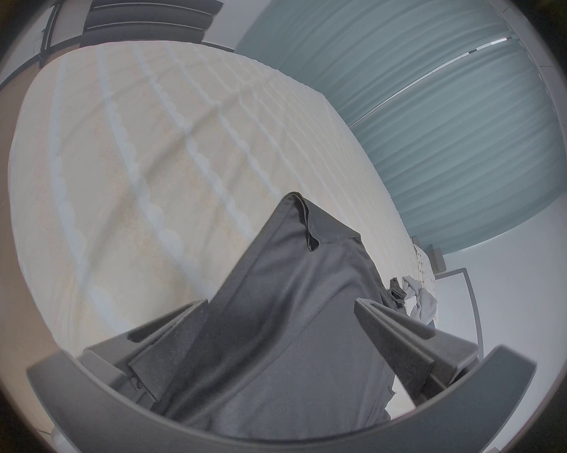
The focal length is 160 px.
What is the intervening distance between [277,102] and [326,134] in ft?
0.776

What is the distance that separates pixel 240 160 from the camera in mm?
202

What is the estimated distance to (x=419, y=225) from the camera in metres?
1.328

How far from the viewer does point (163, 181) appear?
0.419ft

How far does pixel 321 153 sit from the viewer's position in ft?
1.310

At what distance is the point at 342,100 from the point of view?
110.4 centimetres

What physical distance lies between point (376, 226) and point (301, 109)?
47.2 centimetres

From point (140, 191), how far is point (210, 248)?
3.36 inches

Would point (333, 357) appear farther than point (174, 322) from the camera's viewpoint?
Yes

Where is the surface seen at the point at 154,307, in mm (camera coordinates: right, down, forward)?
(-100, 63, 94)

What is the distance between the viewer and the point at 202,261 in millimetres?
133

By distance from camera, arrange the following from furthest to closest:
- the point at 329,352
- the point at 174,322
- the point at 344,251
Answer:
the point at 344,251 > the point at 329,352 > the point at 174,322

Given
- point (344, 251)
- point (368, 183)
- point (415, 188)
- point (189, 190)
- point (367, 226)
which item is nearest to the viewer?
point (189, 190)

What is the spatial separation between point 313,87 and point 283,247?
5.346 feet

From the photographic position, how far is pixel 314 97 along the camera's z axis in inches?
28.10

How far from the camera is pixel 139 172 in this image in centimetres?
11.2

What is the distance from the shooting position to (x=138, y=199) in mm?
108

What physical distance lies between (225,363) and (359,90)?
1.691 m

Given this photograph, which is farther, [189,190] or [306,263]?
[306,263]

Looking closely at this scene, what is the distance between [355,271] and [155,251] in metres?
0.313

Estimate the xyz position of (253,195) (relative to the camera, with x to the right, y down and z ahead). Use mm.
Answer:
(-38, -40, 197)

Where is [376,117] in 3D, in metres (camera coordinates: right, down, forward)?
(0.796, -0.924, 1.060)

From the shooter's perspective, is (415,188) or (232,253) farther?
(415,188)
